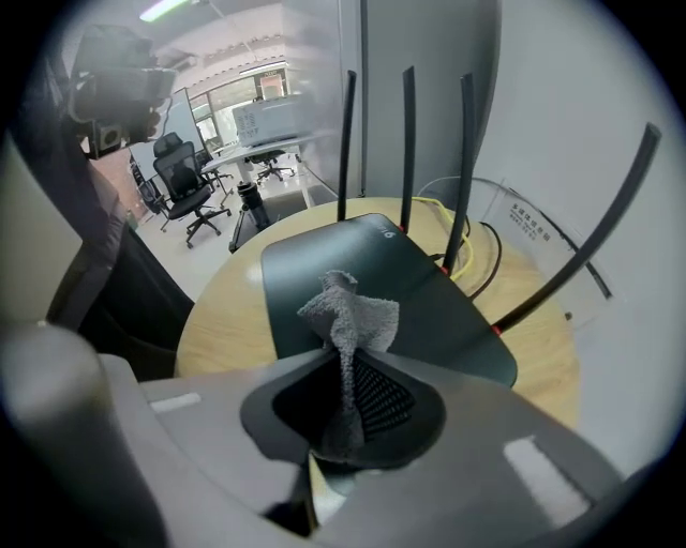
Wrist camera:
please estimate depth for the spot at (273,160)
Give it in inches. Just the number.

86.5

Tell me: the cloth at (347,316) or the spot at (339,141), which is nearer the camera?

cloth at (347,316)

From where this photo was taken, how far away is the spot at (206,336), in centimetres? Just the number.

15.7

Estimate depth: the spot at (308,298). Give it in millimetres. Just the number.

139

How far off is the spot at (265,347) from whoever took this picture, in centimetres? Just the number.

15.2

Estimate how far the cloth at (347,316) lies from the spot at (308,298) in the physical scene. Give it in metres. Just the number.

0.051

